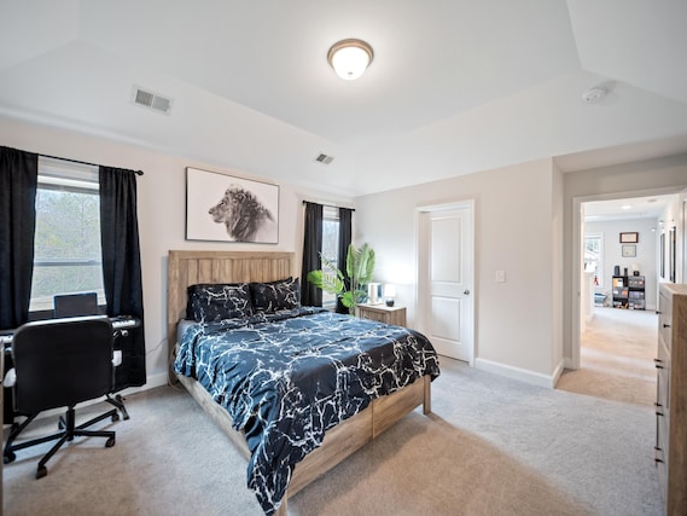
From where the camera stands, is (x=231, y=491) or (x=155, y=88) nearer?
(x=231, y=491)

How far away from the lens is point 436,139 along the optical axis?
11.3 ft

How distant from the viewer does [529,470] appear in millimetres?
1910

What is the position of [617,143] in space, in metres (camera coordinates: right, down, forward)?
(2.53, -1.06, 2.79)

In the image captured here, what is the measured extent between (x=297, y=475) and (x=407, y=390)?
3.60 feet

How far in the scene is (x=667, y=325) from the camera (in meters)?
1.61

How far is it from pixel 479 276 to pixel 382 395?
2.27m

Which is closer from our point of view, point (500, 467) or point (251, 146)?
point (500, 467)

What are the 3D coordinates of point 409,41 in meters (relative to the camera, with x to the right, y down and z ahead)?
(0.45, -1.48, 2.02)

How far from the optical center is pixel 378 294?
454 cm

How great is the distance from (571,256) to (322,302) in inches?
132

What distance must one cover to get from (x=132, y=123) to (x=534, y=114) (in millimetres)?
3707

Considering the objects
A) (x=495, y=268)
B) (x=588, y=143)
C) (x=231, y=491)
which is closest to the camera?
(x=231, y=491)

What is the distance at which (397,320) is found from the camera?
422 centimetres

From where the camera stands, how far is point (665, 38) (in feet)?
5.42

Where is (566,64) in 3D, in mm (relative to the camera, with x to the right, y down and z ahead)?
(1639, -1421, 2203)

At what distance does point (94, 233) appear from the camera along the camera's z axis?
2.74 meters

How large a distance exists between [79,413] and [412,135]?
14.0 feet

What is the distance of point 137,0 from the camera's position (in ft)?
5.41

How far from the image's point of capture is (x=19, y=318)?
226cm

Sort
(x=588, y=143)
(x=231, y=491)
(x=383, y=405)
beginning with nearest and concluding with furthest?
(x=231, y=491)
(x=383, y=405)
(x=588, y=143)

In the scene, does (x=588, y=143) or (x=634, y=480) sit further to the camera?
(x=588, y=143)

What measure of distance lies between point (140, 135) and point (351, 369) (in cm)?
291
